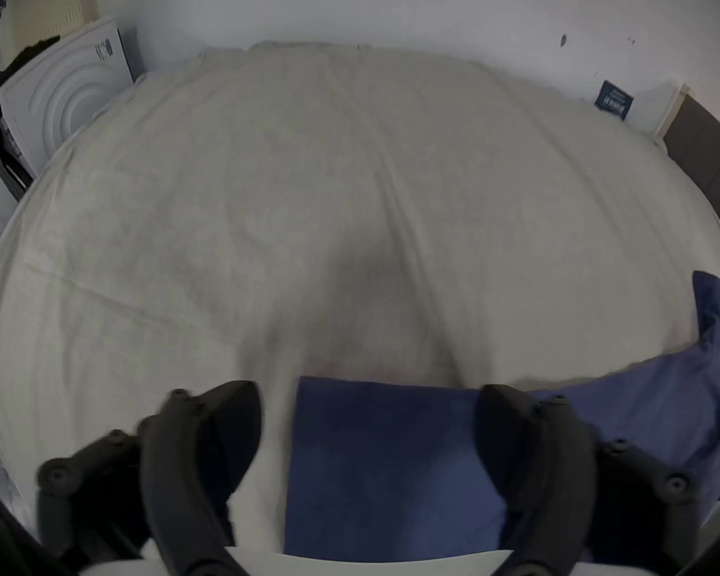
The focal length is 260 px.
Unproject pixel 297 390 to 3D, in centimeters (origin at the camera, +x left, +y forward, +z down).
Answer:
(3.2, 12.5, 5.3)

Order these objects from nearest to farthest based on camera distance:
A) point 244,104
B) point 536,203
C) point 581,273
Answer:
point 581,273
point 536,203
point 244,104

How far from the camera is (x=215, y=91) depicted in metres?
0.31

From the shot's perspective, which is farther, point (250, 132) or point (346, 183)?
point (250, 132)

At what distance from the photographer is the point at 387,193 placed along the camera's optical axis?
18.8 cm

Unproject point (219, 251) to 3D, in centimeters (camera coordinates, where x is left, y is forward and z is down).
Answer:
(9.7, 16.3, -2.3)

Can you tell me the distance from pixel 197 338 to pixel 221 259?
5.5 centimetres

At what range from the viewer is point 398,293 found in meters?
0.15

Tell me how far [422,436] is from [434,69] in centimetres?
58.8

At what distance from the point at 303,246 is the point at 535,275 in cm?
16.3

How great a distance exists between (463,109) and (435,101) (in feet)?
0.13

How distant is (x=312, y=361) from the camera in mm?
133

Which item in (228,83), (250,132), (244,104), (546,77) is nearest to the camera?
(250,132)

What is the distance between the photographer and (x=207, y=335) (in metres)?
0.14

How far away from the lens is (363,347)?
0.451 feet

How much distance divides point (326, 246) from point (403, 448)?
12.6cm

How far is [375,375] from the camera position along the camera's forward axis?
5.15 inches

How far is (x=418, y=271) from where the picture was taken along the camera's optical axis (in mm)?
159

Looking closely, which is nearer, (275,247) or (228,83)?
(275,247)

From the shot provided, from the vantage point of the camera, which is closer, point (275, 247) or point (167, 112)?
point (275, 247)

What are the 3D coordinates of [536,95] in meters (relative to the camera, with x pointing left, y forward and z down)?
(-0.394, 0.385, -0.421)

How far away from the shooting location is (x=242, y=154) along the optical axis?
0.701ft

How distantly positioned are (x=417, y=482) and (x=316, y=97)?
39.0 centimetres
